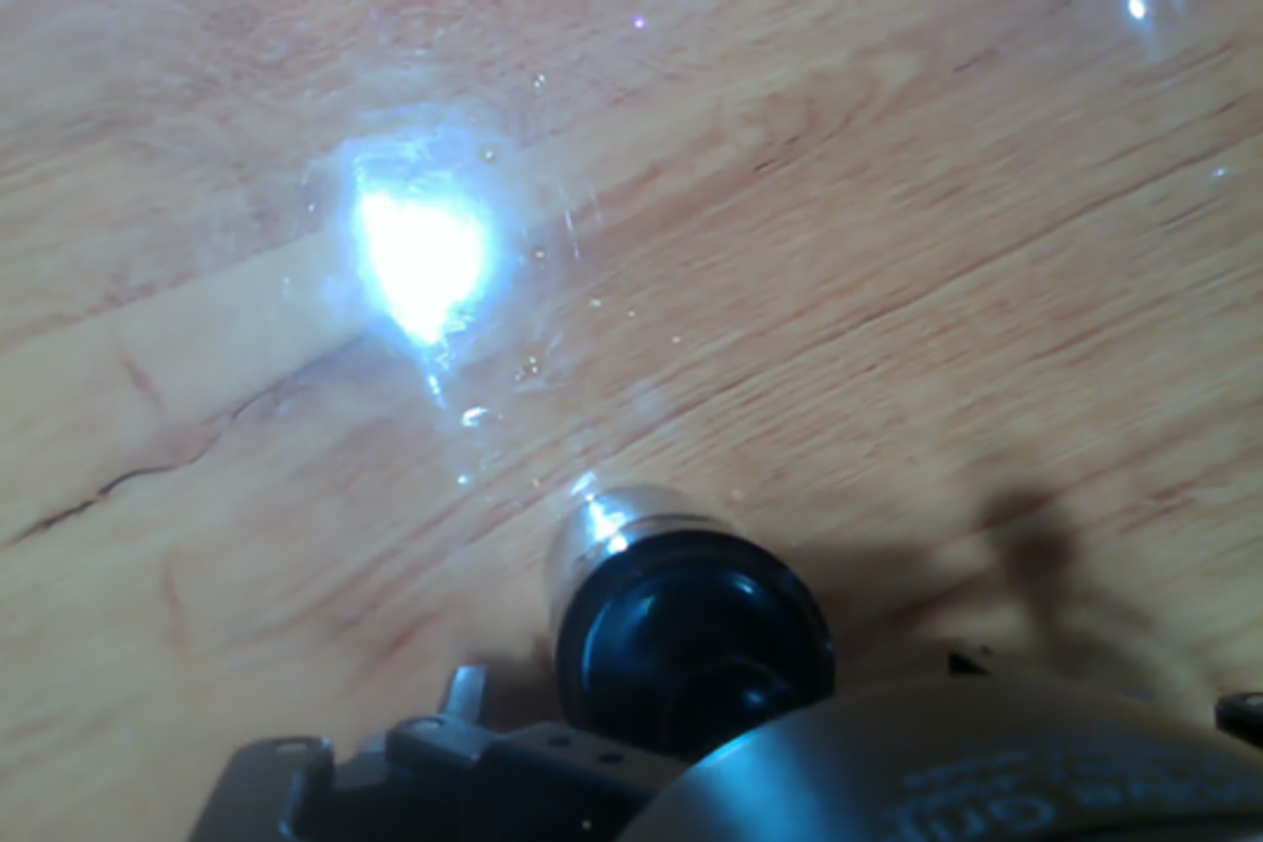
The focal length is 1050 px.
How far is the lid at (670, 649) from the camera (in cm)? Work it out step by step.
Real size ≈ 6.1 cm
Edges: (561, 703), (803, 584)
Size in the image = sqrt((803 - 561)^2 + (703 - 584)^2) = 270 px
Distance from the camera = focal length * real size / size in the image = 1050 * 6.1 / 270 = 23.7 cm
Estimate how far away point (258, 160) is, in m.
0.35
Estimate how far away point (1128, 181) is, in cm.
35.3
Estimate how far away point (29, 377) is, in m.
0.35
